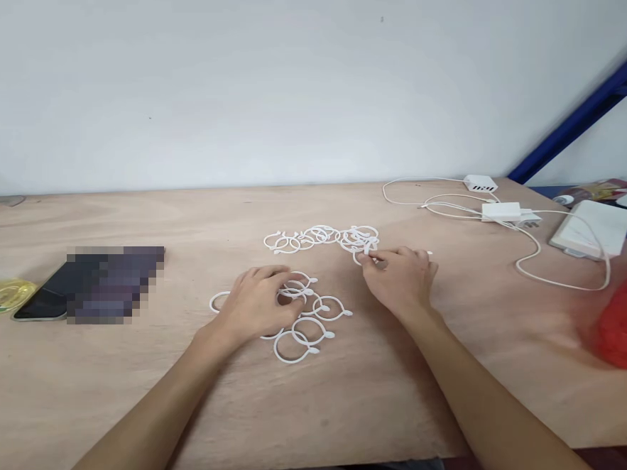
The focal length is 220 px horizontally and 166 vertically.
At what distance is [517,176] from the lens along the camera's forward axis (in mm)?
697

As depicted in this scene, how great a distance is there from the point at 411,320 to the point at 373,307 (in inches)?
2.80

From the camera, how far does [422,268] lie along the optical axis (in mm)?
297

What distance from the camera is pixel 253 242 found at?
40.8 centimetres

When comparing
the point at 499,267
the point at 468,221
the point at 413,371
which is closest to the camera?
the point at 413,371

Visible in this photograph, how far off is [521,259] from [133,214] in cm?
76.2

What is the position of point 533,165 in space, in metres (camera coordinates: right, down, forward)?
(0.567, -0.241, 0.665)

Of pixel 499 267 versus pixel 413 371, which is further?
pixel 499 267

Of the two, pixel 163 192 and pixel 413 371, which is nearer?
pixel 413 371

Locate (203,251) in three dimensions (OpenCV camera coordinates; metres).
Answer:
(-0.205, 0.041, 0.380)

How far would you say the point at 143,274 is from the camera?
1.137 feet

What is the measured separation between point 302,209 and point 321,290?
255 mm

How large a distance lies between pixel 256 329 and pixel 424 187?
604 millimetres

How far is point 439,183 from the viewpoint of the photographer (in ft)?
2.10

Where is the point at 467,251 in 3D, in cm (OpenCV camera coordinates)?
(27.4, 3.9, 44.2)

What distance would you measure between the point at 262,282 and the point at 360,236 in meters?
0.24

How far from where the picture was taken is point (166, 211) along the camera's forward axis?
17.97 inches

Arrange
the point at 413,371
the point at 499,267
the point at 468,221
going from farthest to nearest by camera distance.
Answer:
the point at 468,221, the point at 499,267, the point at 413,371

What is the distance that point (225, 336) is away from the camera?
209mm

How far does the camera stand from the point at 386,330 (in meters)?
0.30

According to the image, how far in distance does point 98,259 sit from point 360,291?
17.54 inches

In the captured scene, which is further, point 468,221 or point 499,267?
point 468,221

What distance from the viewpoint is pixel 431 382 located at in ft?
0.86
